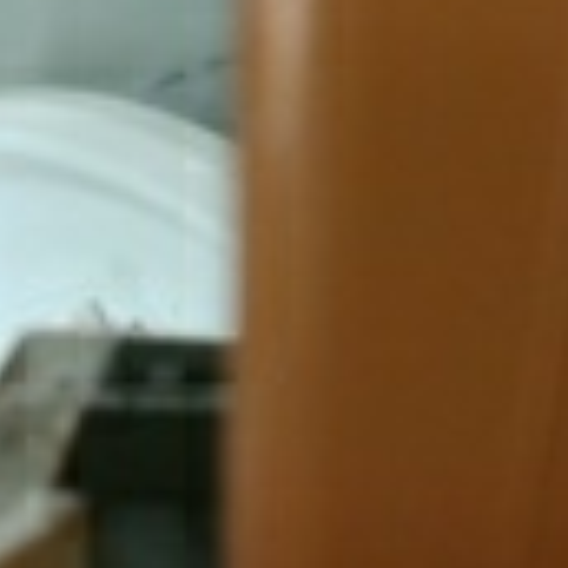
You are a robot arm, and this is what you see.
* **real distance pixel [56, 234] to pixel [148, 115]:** 41 mm
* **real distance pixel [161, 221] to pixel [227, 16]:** 101 mm
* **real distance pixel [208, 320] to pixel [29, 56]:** 157 mm
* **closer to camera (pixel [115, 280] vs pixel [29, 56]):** Pixel [115, 280]
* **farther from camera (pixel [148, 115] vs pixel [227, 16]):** Pixel [227, 16]
